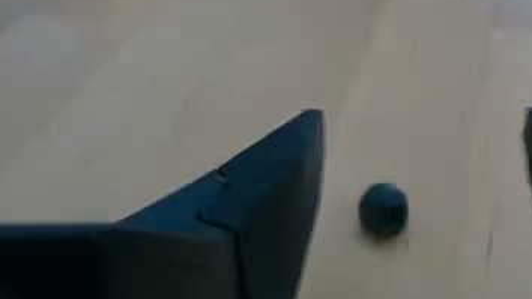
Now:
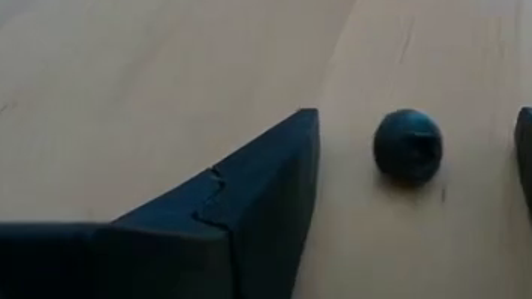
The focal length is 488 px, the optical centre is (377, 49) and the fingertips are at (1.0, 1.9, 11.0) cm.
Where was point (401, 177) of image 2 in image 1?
[379, 233]
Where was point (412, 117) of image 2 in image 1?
[388, 190]
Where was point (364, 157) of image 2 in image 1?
[351, 214]
